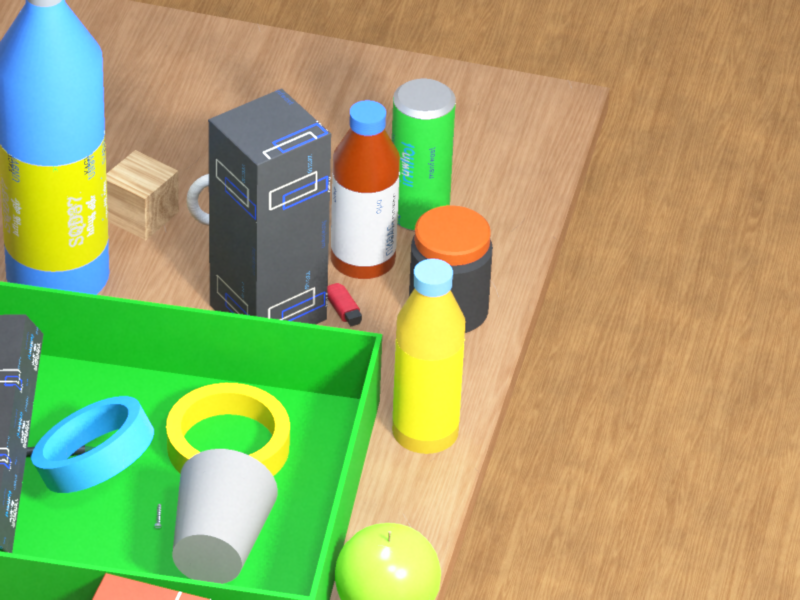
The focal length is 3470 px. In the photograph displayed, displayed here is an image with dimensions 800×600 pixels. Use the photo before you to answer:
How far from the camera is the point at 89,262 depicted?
291.3 centimetres

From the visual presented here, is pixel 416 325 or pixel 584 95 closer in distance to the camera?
pixel 416 325

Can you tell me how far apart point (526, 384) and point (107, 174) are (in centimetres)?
90.1

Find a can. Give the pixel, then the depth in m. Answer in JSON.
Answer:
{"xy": [423, 147], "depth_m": 2.949}

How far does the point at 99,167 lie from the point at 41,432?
226 millimetres

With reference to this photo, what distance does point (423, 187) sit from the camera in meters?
2.978

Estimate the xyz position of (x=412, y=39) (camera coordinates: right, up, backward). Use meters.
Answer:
(0.015, 0.317, -4.223)

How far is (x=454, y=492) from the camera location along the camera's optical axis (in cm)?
278.3

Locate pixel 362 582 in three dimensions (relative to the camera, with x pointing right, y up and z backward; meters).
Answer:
(-0.028, -0.214, -2.626)

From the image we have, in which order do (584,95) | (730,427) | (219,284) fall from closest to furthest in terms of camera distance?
1. (219,284)
2. (584,95)
3. (730,427)

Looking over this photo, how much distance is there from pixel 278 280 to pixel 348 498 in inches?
8.93

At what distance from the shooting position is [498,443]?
3708 millimetres

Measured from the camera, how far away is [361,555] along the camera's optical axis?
2632 millimetres

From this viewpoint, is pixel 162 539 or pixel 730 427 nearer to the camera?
pixel 162 539

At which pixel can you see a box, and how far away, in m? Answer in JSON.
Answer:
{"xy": [269, 211], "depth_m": 2.802}

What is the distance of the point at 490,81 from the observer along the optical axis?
3176 mm

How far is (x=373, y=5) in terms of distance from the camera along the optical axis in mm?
4271

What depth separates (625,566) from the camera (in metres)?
3.579

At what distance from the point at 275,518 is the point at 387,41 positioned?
1.549 metres
